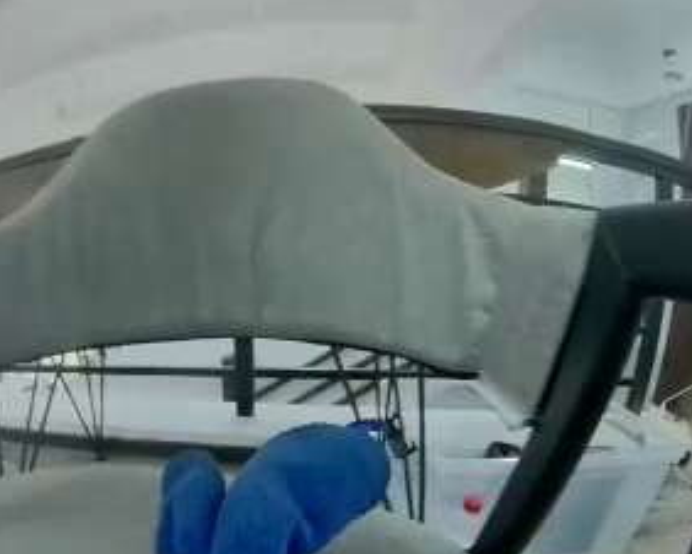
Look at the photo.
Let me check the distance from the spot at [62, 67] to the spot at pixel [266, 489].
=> roughly 5669 millimetres
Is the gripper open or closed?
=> The two blue fingertips look closed or nearly closed, with almost no gap between them.
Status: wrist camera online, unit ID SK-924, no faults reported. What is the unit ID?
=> SK-924
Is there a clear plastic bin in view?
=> Yes, a clear plastic bin is at the lower right.
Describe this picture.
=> A grey padded chair back with a dark frame fills much of the view, with blue fuzzy gripper fingers below it and dark railings, a white surface and a clear plastic bin behind.
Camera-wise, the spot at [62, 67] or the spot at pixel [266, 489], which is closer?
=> the spot at pixel [266, 489]
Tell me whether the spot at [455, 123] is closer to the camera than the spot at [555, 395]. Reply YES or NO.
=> NO
